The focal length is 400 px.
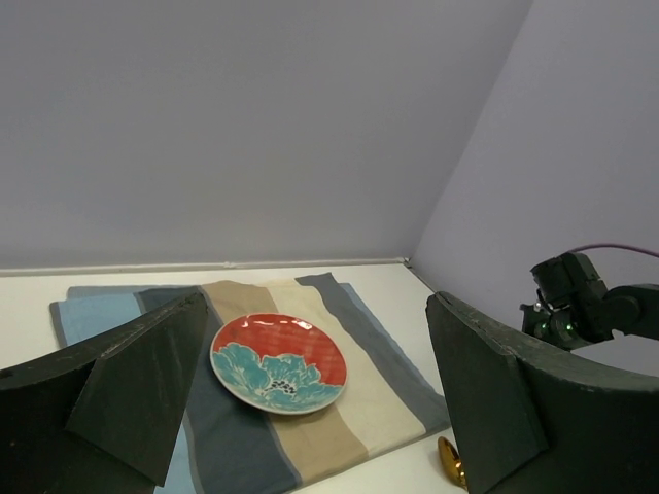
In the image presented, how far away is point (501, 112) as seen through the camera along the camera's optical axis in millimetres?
939

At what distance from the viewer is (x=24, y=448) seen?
0.209 ft

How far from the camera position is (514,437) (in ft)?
0.266

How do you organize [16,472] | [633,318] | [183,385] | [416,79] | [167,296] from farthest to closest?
[416,79] > [167,296] > [633,318] > [183,385] > [16,472]

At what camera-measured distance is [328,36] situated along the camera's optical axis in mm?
697

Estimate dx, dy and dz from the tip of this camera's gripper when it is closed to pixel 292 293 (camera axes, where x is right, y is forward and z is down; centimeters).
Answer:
(-7.4, 66.5, 6.6)

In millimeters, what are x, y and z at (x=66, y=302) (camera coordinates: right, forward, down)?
(-408, 612, 75)

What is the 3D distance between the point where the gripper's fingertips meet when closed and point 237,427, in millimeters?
443

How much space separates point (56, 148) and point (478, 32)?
2.701ft

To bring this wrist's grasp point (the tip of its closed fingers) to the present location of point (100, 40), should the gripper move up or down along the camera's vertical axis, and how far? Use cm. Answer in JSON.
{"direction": "up", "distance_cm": 30.8}

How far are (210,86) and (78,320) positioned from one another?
41.4 centimetres

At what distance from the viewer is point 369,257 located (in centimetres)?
108.5

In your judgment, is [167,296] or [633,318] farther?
[167,296]

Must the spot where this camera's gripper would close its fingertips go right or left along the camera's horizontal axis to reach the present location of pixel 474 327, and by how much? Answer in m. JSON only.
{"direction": "right", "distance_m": 0.043}

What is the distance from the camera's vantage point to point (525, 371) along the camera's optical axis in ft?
0.251

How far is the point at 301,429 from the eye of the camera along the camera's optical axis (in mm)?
550

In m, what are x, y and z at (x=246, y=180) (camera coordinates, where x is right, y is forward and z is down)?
(-0.166, 0.780, -0.140)

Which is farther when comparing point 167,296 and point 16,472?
point 167,296

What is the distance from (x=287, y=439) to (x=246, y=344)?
0.172 meters

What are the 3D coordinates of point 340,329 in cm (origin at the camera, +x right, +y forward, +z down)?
(1.5, 76.3, 14.5)

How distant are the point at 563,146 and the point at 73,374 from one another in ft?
3.119

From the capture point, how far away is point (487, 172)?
3.194 feet

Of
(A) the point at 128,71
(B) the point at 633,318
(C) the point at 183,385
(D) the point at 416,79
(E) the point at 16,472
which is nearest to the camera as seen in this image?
(E) the point at 16,472

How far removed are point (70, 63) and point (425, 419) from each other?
0.736m

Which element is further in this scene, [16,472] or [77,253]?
[77,253]

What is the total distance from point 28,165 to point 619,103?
3.309 feet

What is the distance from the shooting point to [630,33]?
729 millimetres
